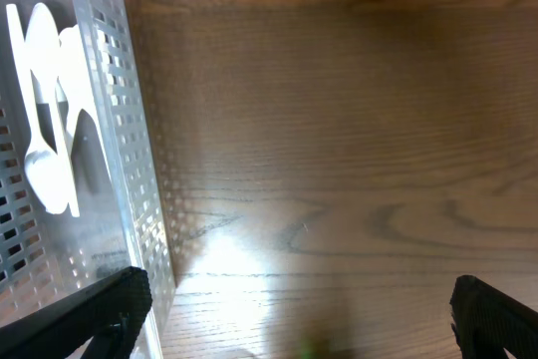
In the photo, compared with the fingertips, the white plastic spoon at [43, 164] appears higher.
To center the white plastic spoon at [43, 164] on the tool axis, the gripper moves 8.4 inches left and 1.1 inches down.
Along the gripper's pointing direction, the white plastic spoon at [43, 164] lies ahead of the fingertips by 6.8 inches.
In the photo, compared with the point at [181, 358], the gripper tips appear higher.
